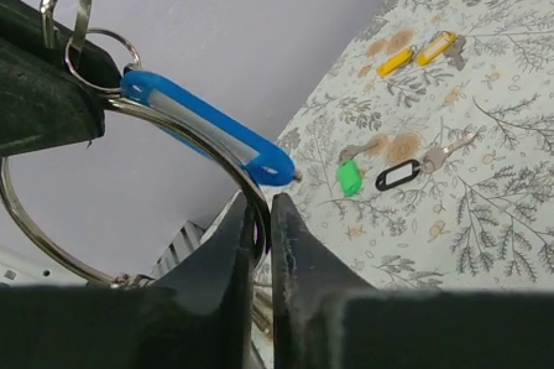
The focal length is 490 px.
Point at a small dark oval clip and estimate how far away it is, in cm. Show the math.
Pixel: (391, 177)
Opposite edges: (374, 185), (420, 165)
Span in the image = √((420 - 374)² + (185 - 165)²) = 50 px
Real span ≈ 4.8 cm
Distance from the camera = focal length × real span / span in the image = 490 × 4.8 / 50 = 47.0 cm
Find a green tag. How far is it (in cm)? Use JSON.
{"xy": [346, 173], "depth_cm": 50.0}
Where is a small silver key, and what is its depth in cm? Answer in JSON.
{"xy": [434, 157], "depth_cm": 42.0}
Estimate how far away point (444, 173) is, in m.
0.401
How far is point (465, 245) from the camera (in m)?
0.344
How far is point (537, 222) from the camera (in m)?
0.312
